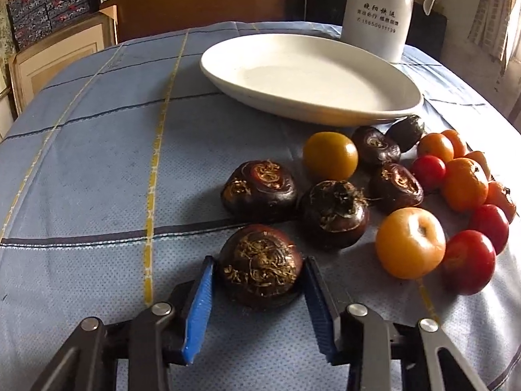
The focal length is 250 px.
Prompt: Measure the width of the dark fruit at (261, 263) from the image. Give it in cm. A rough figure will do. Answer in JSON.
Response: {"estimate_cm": 4}

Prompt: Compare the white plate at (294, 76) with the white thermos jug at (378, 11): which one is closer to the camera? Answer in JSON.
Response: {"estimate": "white plate"}

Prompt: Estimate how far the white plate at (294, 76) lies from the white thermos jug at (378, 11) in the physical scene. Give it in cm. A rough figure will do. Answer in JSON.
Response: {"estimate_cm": 27}

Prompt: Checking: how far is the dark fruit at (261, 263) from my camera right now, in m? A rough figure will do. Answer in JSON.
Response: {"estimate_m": 0.11}

